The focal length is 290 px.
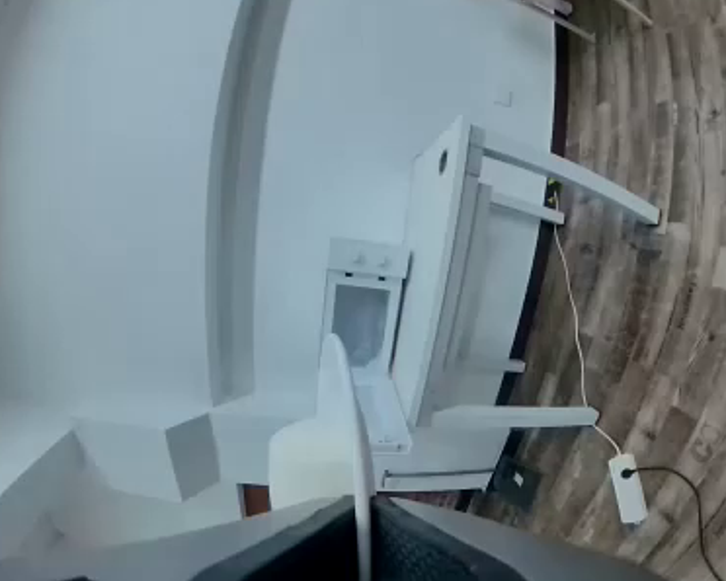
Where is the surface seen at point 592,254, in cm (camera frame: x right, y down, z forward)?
(95.4, -18.8, 106.1)

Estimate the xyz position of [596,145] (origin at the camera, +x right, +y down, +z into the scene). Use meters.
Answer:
(1.018, -0.700, 1.081)

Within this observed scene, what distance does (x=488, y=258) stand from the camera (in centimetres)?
131.6

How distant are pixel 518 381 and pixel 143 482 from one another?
6.185 feet

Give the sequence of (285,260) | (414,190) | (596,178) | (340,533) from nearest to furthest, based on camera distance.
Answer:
1. (340,533)
2. (596,178)
3. (414,190)
4. (285,260)

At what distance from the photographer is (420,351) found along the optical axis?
0.733 meters

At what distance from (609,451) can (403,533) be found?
1.204m

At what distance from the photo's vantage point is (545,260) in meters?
1.336

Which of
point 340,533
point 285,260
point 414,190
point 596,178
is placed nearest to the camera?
point 340,533

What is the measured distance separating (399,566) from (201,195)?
1190 mm

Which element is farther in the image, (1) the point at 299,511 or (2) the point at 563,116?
(2) the point at 563,116

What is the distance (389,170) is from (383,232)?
0.259 m

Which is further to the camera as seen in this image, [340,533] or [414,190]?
[414,190]

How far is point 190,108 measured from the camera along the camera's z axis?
0.950 meters

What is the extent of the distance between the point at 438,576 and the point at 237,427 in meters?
1.303

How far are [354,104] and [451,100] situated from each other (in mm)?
416

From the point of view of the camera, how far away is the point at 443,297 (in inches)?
27.32

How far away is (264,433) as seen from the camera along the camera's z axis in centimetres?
112.9

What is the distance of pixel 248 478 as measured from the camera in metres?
1.157

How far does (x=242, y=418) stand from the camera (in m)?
1.111

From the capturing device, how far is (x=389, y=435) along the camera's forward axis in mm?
663

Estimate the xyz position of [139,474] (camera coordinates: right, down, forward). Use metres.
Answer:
(-0.995, 0.751, 0.950)

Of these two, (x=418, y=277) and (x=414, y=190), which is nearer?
(x=418, y=277)
